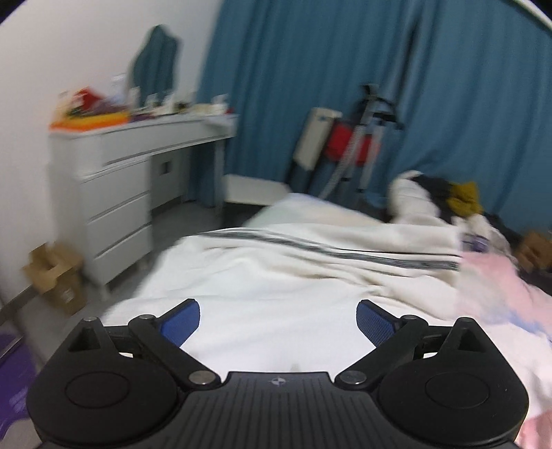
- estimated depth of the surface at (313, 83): 149 cm
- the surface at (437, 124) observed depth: 134 cm
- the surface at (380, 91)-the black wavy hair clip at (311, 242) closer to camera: Black wavy hair clip not found
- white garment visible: Y
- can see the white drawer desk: Y
